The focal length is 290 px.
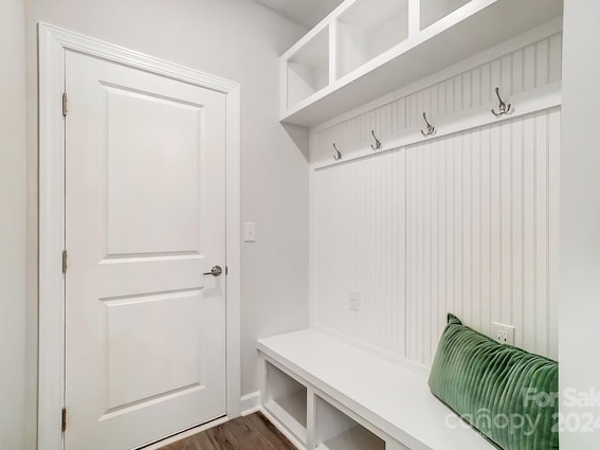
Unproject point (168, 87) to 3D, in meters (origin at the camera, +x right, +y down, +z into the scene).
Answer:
(-0.74, -0.77, 1.62)

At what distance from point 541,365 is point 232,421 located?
164 centimetres

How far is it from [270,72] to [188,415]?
7.34 ft

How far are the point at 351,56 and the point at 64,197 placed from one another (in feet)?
5.52

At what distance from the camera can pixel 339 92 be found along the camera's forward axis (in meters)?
1.66

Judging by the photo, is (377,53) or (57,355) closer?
(57,355)

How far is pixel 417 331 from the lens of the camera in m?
1.57

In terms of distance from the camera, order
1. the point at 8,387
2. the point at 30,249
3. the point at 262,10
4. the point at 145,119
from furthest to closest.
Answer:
the point at 262,10 → the point at 145,119 → the point at 30,249 → the point at 8,387

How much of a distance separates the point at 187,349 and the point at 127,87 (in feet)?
4.85

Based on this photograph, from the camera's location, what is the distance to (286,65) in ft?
6.67

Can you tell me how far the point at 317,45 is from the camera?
6.20 feet

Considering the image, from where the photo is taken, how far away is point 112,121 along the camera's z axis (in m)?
1.46

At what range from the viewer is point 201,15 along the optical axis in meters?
1.74

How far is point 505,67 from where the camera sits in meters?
1.24

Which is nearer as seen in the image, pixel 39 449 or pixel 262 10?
pixel 39 449

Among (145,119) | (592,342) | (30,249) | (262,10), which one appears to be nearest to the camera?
(592,342)

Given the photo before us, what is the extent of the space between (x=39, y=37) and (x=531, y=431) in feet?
7.87

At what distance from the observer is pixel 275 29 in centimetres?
205

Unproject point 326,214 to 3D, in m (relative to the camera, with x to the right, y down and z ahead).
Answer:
(0.19, -0.08, 2.12)

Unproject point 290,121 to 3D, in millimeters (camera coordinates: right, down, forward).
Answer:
(-71, -744, 2097)

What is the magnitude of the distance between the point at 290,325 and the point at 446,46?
186 cm

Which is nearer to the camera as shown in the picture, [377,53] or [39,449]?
[39,449]

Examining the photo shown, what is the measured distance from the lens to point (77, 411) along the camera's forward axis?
1371mm
